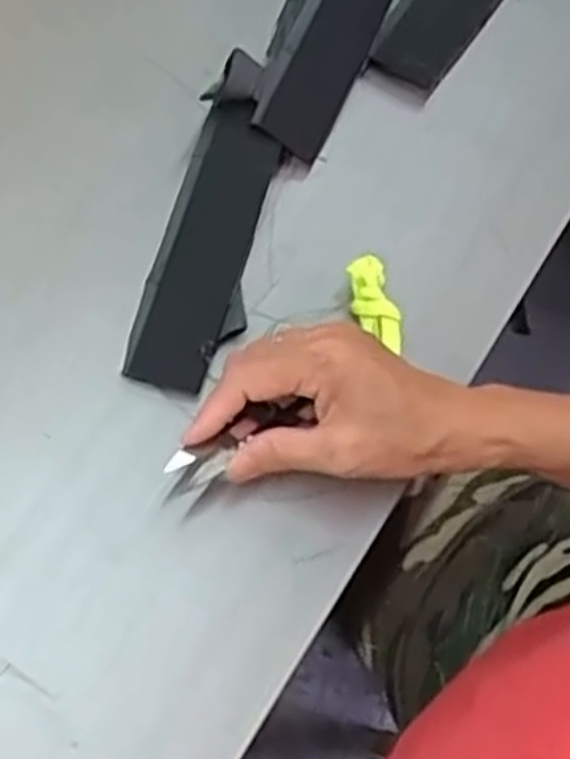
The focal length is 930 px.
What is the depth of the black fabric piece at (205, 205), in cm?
49.7
